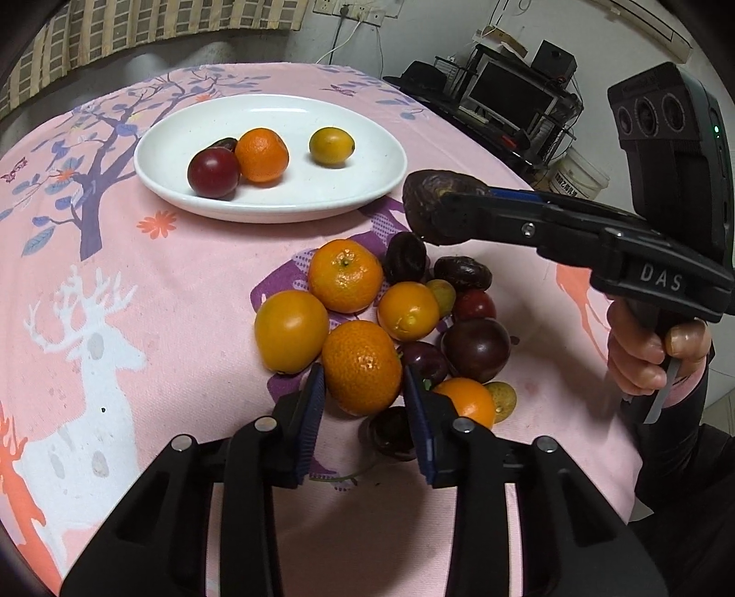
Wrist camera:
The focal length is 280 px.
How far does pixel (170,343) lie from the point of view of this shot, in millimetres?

124 millimetres

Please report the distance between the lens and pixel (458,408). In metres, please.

0.117 metres

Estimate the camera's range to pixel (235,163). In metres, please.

0.166 metres

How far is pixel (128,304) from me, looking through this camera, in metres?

0.124 metres

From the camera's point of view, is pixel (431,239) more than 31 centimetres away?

No

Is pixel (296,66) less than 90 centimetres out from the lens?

Yes

